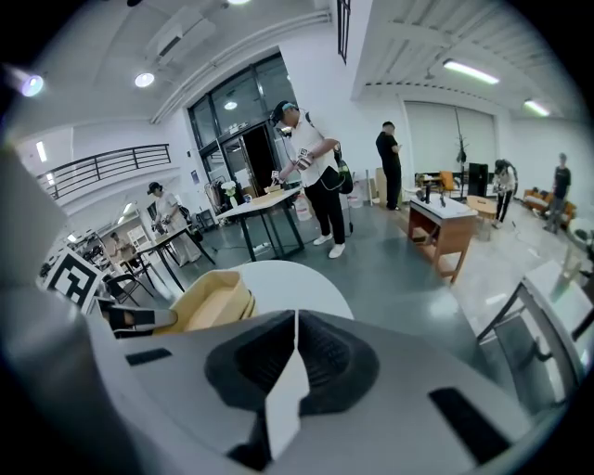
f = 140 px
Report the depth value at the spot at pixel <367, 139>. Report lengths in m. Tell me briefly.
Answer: The spot at pixel <367, 139> lies at roughly 2.54 metres from the camera.
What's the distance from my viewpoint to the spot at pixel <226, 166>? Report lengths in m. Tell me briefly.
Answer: The camera is separated from the spot at pixel <226, 166> by 3.62 metres.
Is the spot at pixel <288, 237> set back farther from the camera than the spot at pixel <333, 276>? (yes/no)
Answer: yes
